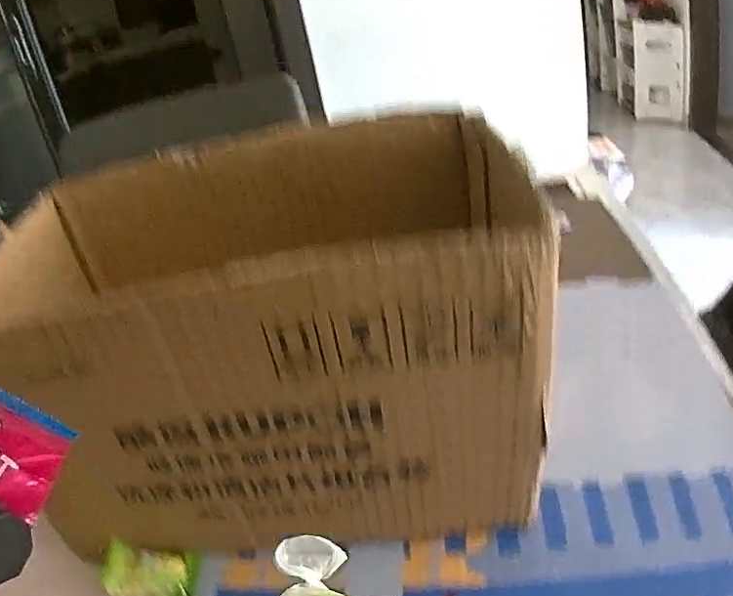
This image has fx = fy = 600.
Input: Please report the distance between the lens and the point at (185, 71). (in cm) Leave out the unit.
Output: 319
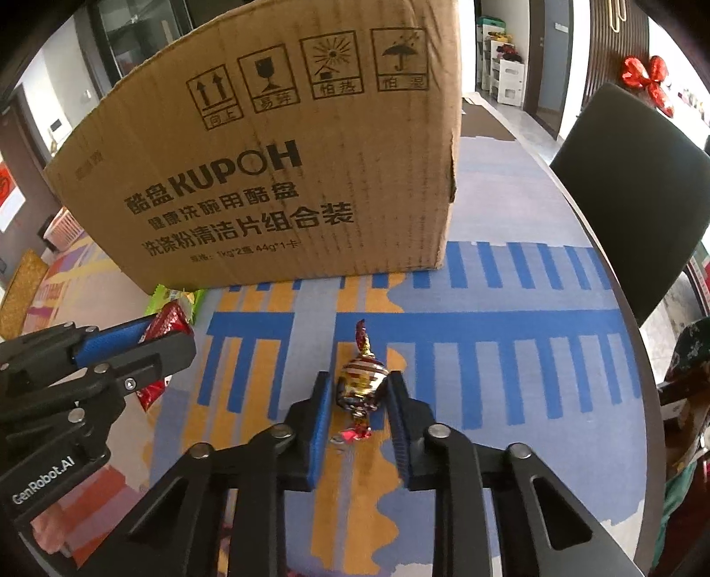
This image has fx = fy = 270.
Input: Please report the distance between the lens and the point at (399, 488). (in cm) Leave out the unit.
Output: 10
